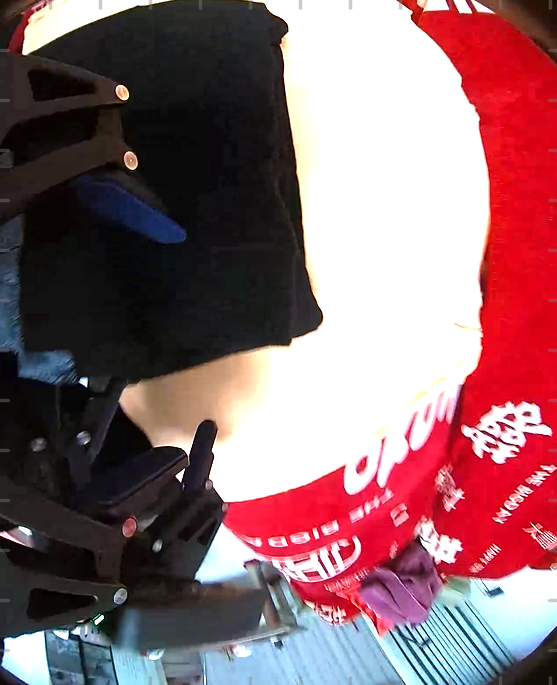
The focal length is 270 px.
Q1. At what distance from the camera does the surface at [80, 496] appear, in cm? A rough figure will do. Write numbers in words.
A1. six centimetres

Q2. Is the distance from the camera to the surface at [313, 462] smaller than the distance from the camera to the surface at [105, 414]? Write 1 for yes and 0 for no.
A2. 0

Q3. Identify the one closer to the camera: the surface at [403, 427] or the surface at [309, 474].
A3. the surface at [309, 474]

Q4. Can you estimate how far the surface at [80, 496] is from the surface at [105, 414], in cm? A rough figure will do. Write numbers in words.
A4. eight centimetres

